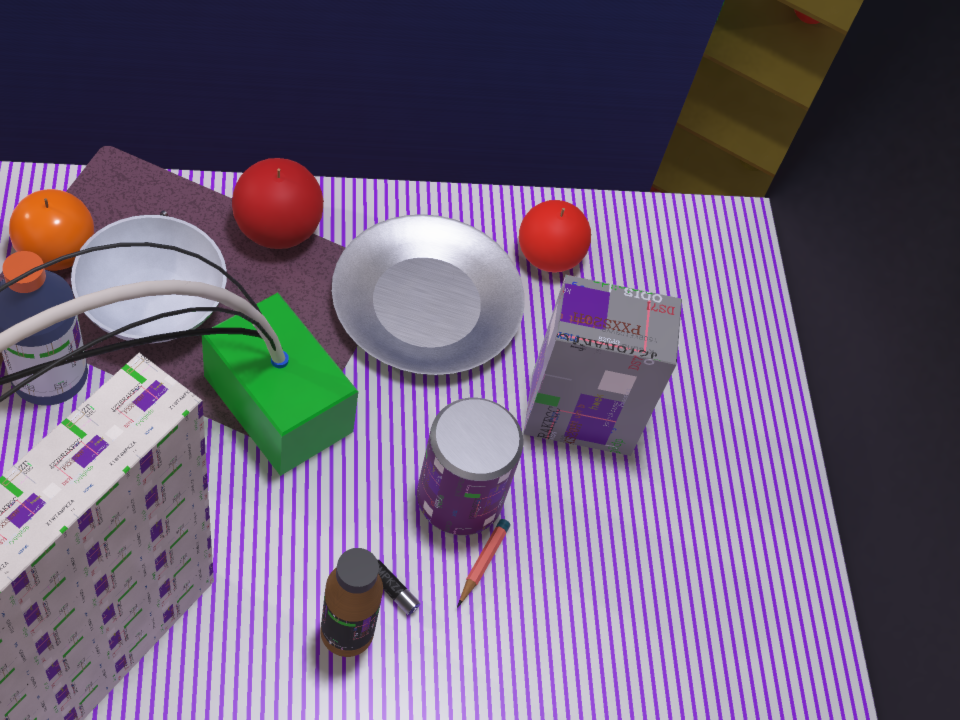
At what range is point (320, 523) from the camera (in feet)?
3.686

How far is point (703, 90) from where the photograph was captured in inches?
89.77

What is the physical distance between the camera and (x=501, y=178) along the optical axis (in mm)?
1833

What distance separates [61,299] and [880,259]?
0.662 meters

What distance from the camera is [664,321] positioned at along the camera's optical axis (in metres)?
1.088

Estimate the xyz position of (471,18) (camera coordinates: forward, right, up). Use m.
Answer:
(1.580, -0.010, 0.397)

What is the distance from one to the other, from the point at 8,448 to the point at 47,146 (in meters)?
0.719

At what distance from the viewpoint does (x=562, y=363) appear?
109.1 cm

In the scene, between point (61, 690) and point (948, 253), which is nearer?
point (61, 690)

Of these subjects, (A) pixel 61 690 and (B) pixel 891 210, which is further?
(B) pixel 891 210

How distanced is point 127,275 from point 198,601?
317 mm

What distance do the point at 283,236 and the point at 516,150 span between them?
63.2 cm

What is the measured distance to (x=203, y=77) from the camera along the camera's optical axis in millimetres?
1639

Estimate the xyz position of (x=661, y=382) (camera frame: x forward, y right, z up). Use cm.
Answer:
(109.2, 14.6, -1.8)

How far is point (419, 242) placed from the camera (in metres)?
1.277

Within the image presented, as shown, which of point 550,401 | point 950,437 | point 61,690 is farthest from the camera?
point 550,401

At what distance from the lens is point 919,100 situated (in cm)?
106.2
